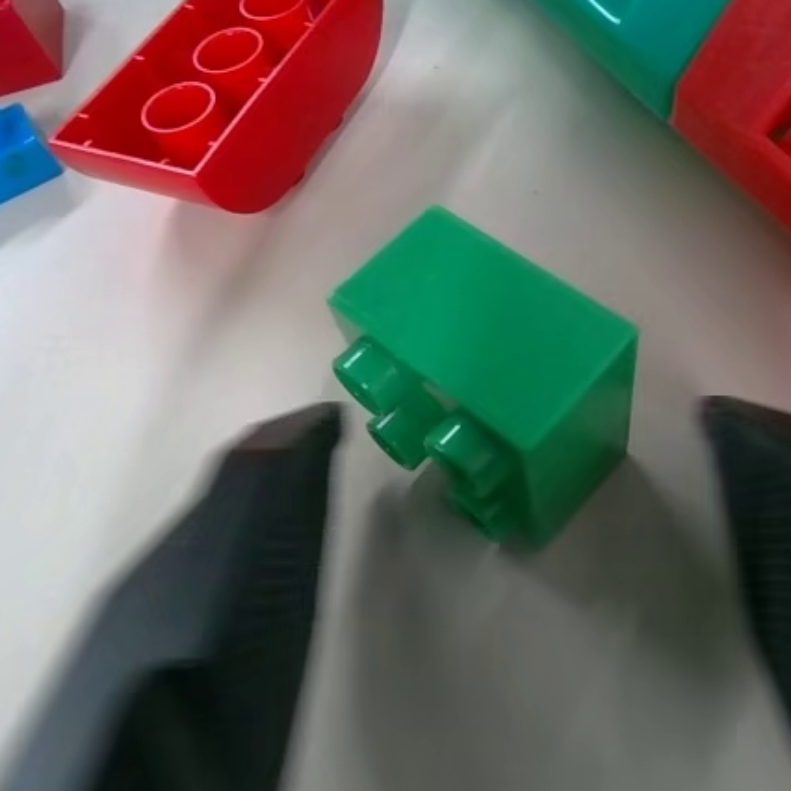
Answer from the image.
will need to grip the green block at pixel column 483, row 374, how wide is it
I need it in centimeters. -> It measures about 4.3 centimetres.
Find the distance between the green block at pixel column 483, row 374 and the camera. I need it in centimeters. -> 8.7 centimetres, roughly.
